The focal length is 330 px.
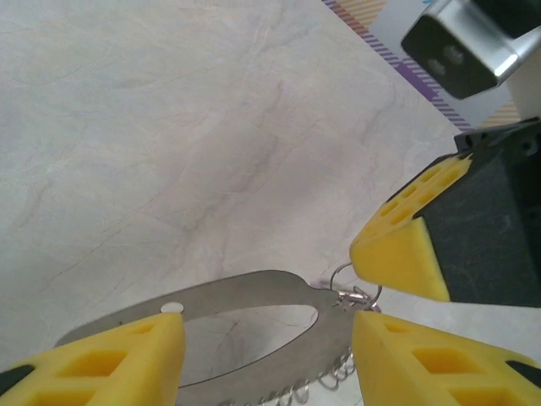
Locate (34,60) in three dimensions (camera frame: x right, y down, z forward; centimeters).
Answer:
(-21.0, -13.0, 29.8)

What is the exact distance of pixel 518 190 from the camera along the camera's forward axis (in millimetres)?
116

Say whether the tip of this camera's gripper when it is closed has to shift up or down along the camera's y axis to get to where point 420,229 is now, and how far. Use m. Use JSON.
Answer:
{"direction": "up", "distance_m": 0.026}

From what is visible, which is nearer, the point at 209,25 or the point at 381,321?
the point at 381,321

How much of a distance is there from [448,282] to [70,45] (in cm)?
37.6

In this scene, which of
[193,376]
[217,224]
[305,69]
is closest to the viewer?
[193,376]

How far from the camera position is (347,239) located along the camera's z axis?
326 millimetres

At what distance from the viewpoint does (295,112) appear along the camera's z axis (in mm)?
395

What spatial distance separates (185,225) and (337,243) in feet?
0.473

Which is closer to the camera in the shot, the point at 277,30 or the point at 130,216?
the point at 130,216

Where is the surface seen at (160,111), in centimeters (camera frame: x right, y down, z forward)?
(-10.2, -9.0, 32.1)

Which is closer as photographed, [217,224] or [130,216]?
[130,216]

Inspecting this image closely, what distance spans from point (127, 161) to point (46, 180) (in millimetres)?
61

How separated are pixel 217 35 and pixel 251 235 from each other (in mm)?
277

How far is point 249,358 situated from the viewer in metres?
0.237

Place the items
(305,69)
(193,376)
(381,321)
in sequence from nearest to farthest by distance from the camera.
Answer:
(381,321) < (193,376) < (305,69)

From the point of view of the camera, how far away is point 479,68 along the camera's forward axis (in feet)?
0.432

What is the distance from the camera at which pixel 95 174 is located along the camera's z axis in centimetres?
26.5

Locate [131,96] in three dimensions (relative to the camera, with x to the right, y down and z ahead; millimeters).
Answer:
(-129, -103, 318)

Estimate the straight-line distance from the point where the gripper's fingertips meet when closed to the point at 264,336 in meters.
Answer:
0.169

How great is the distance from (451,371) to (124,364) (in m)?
0.068

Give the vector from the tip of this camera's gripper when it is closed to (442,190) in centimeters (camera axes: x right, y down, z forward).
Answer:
(6.7, -4.0, 3.5)

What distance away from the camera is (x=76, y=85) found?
0.988 feet

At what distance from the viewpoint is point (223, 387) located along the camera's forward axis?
0.707 feet

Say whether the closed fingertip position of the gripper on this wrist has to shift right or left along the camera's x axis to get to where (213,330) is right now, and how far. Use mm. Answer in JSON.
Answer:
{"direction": "left", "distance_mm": 38}

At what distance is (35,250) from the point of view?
0.222m

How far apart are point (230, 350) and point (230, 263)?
0.066 m
